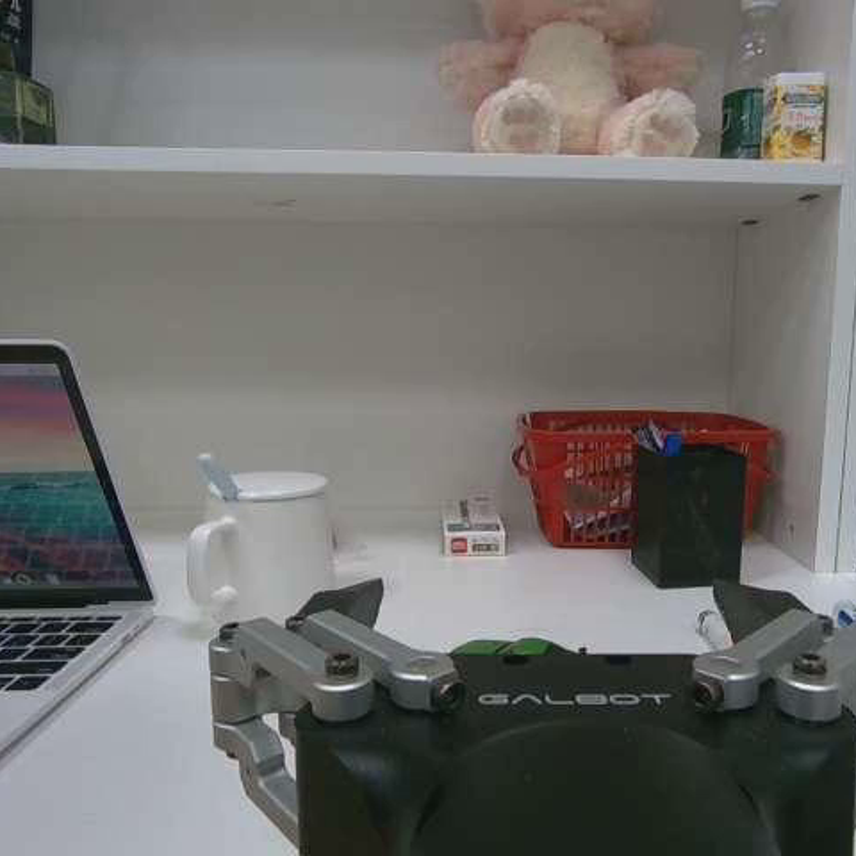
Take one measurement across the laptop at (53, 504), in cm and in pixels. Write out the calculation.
Real span ≈ 19.9 cm
Edge pixels: (53, 343), (53, 708)
Span in the image = 708 - 343 = 365 px
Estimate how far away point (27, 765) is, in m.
0.328
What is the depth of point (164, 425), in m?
0.803
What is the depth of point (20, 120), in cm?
63.2
